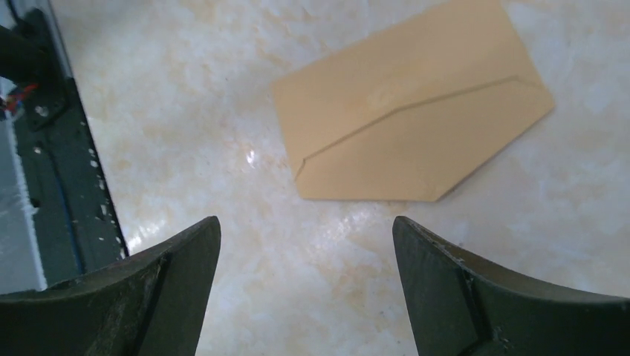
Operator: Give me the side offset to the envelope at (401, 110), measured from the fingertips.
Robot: 81 millimeters to the right.
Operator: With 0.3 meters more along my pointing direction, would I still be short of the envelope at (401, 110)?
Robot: No.
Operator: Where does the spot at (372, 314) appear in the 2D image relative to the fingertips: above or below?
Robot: Below.
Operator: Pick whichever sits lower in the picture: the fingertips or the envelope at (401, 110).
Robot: The fingertips.
